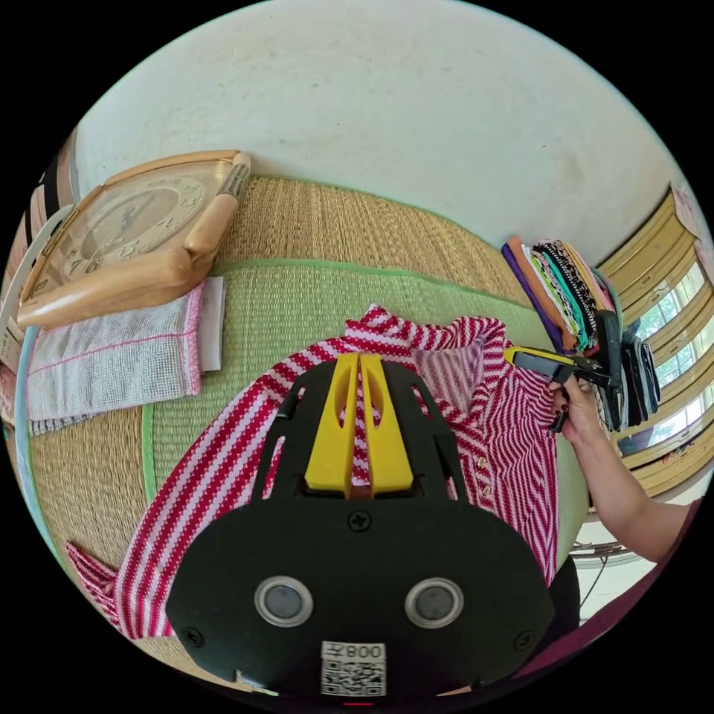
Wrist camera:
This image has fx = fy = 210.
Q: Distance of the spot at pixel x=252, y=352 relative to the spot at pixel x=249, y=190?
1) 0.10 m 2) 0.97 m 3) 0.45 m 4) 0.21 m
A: 3)
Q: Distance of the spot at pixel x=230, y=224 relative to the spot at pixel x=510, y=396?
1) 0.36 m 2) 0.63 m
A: 2)
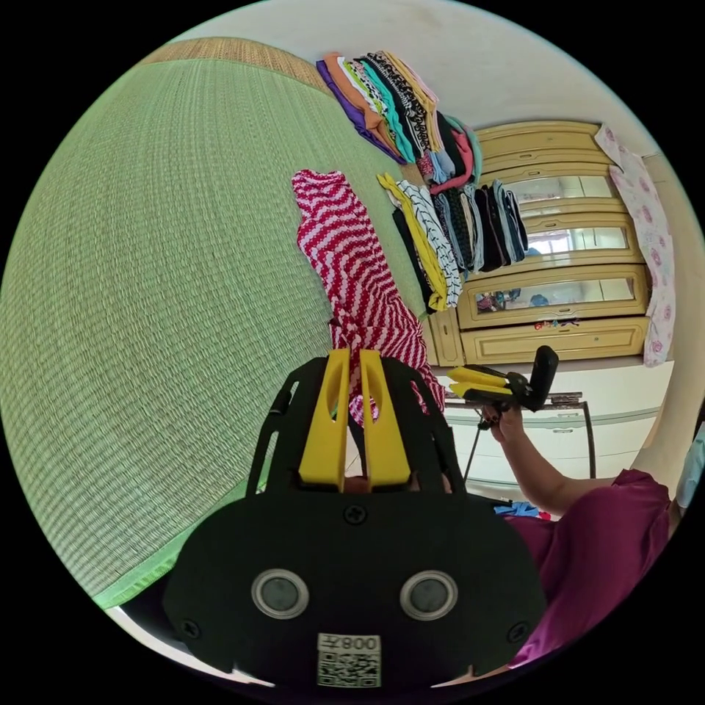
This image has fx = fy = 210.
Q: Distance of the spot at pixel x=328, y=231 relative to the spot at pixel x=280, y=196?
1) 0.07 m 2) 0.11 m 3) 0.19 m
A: 2)
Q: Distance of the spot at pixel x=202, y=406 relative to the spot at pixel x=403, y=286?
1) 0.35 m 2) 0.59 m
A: 2)
